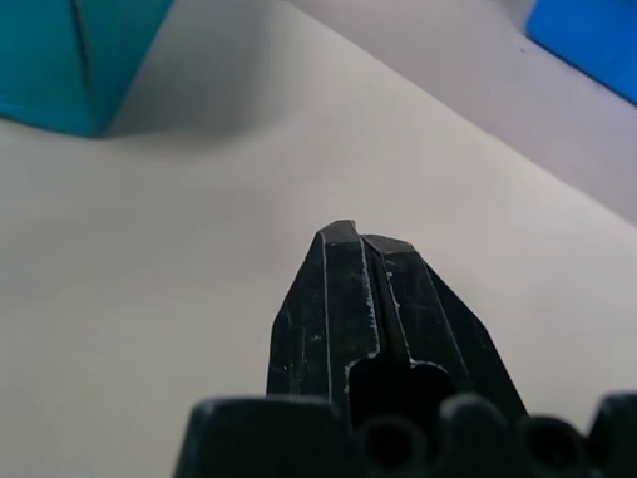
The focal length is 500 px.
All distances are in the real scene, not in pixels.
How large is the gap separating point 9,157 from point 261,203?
0.232ft

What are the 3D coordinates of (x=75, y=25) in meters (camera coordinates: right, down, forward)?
(-0.060, -0.053, 0.120)

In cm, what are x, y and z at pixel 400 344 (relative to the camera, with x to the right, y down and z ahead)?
(1.1, 1.4, 6.4)

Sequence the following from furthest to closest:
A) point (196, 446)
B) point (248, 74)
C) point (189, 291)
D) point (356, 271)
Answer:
point (248, 74) → point (189, 291) → point (356, 271) → point (196, 446)

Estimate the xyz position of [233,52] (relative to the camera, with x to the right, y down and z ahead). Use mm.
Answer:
(-31, -70, 182)

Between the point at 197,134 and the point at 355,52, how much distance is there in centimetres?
8.2

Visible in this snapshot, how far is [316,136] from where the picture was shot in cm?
16.4

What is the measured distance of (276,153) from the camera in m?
0.15

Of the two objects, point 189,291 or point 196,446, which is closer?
point 196,446

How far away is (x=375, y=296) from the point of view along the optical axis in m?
0.07

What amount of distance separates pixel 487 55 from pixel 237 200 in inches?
5.85

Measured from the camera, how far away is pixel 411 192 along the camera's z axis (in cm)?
15.8

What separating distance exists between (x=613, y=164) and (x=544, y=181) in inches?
1.70

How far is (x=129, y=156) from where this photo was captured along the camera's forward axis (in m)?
0.14

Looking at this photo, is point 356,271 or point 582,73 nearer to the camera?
point 356,271

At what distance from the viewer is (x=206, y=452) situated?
0.05 m

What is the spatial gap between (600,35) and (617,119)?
0.125ft

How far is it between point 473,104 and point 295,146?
3.29 inches

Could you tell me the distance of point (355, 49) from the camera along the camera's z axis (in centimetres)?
19.9

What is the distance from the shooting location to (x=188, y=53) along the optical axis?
17.7 cm

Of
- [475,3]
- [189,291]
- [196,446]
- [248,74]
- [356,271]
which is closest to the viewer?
[196,446]

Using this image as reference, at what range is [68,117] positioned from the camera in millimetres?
142
